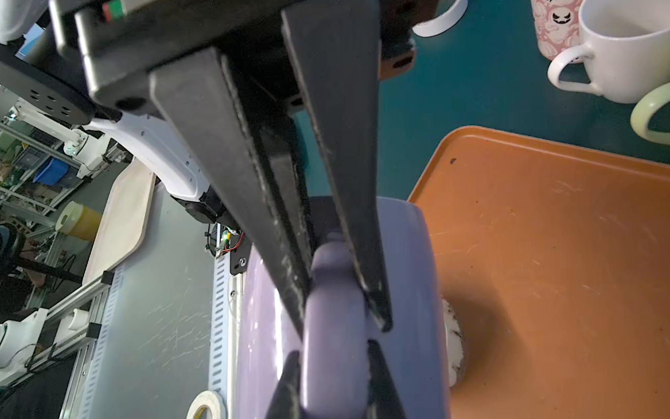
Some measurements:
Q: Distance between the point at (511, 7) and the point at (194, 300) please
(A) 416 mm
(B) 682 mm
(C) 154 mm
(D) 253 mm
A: B
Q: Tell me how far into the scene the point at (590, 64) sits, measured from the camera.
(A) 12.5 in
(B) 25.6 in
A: A
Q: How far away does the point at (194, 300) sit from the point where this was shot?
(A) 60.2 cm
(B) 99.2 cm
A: A
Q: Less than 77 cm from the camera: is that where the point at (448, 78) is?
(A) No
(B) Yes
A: B
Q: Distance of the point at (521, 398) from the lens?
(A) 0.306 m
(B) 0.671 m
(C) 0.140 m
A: A
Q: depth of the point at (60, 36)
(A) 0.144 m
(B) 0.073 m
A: B
